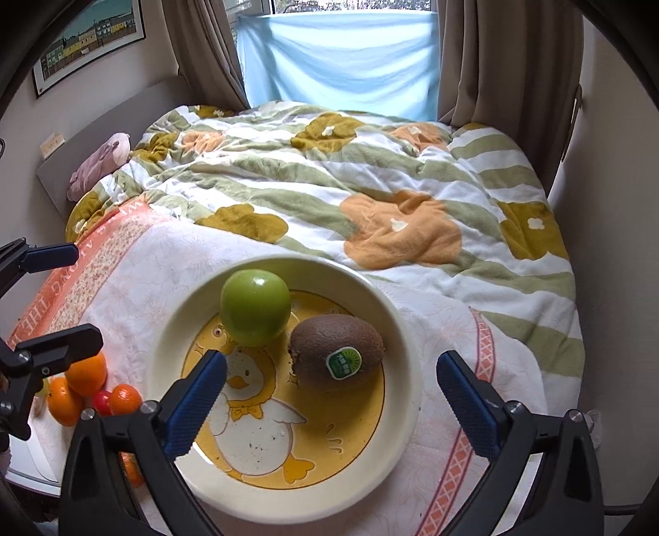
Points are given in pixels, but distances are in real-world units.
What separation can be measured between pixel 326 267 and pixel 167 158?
108.6cm

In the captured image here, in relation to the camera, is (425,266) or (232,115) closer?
(425,266)

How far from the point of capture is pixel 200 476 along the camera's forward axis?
4.44 inches

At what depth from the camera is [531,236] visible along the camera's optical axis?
1.481 ft

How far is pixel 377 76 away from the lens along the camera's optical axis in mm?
943

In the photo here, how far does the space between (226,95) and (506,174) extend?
1510 mm

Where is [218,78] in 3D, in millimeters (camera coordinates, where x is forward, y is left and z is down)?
(1007, 648, -1183)

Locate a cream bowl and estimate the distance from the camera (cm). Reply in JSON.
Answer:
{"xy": [403, 342], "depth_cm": 15.6}

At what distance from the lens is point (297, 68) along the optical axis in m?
1.02

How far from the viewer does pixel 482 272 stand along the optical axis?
0.43m

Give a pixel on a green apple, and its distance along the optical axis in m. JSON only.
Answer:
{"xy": [255, 306], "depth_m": 0.162}

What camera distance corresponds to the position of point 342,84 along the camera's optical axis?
1036 millimetres

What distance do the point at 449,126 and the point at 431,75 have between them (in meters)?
0.33

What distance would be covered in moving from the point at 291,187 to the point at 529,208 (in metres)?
0.65

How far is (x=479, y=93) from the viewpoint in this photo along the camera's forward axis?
0.59 m

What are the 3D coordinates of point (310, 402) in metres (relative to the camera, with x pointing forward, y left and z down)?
(0.163, 0.014, 0.085)

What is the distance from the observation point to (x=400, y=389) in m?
0.15

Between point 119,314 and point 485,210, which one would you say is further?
point 485,210

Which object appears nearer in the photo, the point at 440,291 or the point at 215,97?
the point at 440,291
